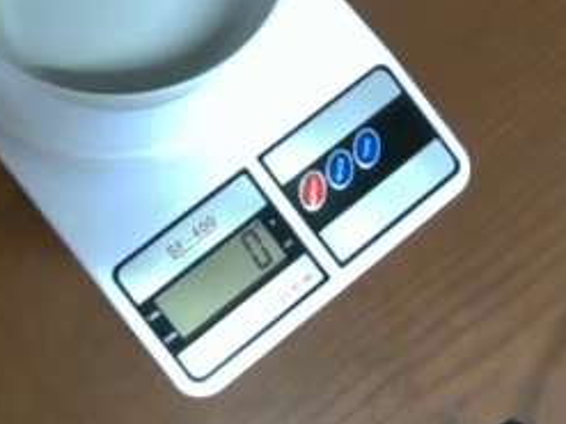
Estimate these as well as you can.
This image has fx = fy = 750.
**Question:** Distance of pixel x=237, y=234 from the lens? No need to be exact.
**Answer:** 12 inches

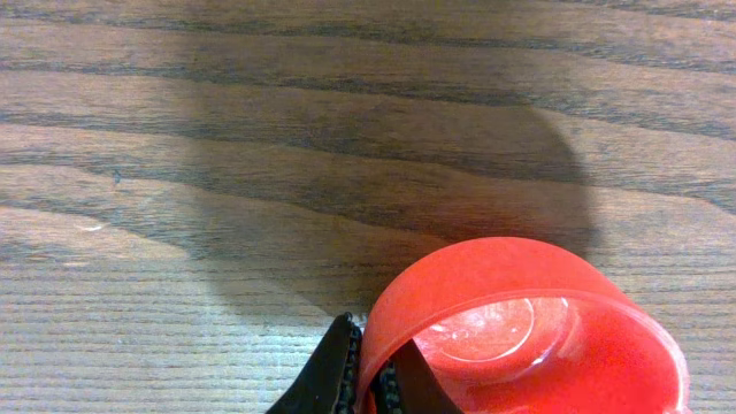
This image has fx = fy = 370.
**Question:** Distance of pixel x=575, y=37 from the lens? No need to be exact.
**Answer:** 3 inches

